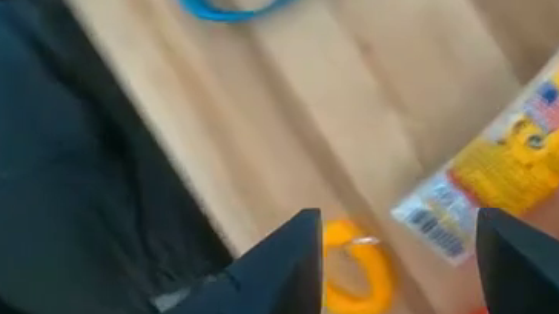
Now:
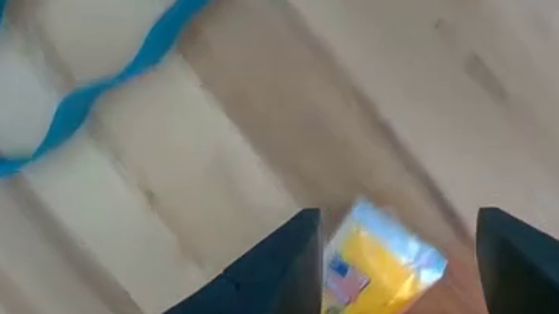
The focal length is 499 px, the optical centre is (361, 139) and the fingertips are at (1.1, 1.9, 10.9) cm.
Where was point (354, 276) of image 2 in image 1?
out of view
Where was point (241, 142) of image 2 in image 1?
out of view
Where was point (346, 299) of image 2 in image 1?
[549, 127]
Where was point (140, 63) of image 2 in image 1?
out of view
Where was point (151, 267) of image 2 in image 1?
[351, 113]
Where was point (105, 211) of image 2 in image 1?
[319, 59]
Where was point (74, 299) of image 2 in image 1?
[278, 143]
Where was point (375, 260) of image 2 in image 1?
out of view
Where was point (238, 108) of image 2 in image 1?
out of view
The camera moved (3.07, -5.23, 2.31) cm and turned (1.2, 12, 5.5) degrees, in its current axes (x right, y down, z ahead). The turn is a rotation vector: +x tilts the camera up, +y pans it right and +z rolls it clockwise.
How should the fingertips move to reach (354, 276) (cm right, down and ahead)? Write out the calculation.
In image 1: out of view, so can't triangulate
Depth by eye ≈ 14.7 cm
Right of the camera = (x - centre x) * depth / focal length = (354 - 361) * 14.7 / 499 = -0.2 cm
Down from the camera = (y - centre y) * depth / focal length = (276 - 139) * 14.7 / 499 = 4.0 cm
From the fingertips = (right, down, depth) - fingertips = (-0.2, 4.0, 14.7) - (1.1, 1.9, 10.9) = (-1.3, 2.1, 3.8) cm
Between the fingers? no
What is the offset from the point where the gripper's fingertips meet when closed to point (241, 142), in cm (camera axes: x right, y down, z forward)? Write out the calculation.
In image 1: out of view, so can't triangulate
Depth by eye ≈ 16.3 cm
Right of the camera = (x - centre x) * depth / focal length = (241 - 361) * 16.3 / 499 = -3.9 cm
Down from the camera = (y - centre y) * depth / focal length = (142 - 139) * 16.3 / 499 = 0.1 cm
From the fingertips = (right, down, depth) - fingertips = (-3.9, 0.1, 16.3) - (1.1, 1.9, 10.9) = (-5.0, -1.8, 5.4) cm
Between the fingers? no
